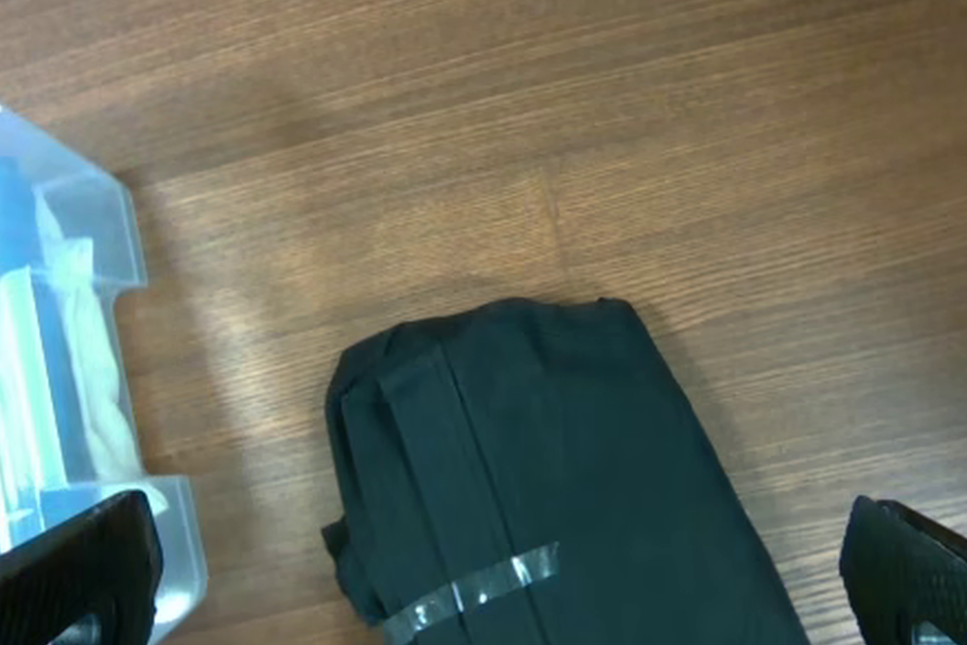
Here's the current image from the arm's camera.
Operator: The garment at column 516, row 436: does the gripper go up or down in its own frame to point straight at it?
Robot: down
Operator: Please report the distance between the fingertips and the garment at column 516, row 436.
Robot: 22.2 cm
